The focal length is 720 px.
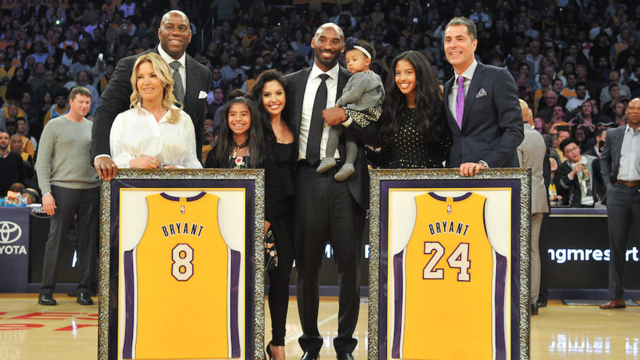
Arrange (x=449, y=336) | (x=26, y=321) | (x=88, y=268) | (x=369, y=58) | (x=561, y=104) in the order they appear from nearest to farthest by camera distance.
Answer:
(x=449, y=336), (x=369, y=58), (x=26, y=321), (x=88, y=268), (x=561, y=104)

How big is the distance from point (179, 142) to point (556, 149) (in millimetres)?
6582

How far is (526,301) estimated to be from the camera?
11.6 feet

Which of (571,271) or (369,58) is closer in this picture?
(369,58)

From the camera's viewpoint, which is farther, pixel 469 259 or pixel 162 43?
pixel 162 43

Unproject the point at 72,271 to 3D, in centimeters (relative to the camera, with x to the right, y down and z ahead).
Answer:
(-255, 94, 742)

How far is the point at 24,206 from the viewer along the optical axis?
7.38 meters

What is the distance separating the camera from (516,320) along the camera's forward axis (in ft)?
11.6

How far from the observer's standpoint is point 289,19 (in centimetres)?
1504

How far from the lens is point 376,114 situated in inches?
160

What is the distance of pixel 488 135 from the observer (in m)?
3.81

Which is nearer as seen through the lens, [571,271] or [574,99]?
[571,271]

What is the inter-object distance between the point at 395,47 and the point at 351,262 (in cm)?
1020

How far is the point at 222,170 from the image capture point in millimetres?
3635

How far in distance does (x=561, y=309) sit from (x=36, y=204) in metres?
5.51

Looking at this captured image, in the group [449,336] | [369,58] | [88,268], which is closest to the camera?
[449,336]

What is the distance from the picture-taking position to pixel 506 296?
355 centimetres

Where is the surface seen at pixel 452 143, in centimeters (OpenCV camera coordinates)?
(73, -20, 399)

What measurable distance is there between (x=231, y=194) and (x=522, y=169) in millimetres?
1446

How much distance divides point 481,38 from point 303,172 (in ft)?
32.8

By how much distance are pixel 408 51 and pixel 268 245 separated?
1.34m

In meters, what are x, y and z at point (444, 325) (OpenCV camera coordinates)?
(0.62, 0.72, 3.58)

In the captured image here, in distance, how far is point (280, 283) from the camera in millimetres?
4168
